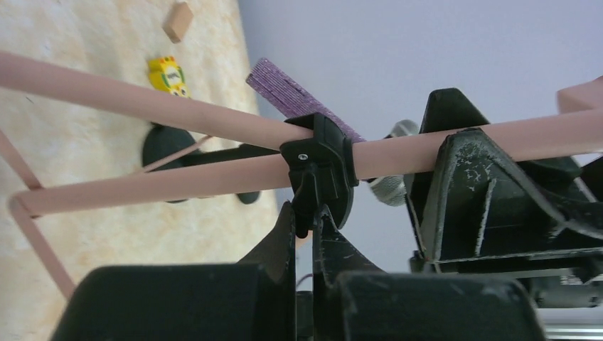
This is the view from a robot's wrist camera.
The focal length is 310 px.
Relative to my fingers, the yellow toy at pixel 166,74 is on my left.
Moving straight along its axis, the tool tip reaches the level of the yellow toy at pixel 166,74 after 0.286 m.
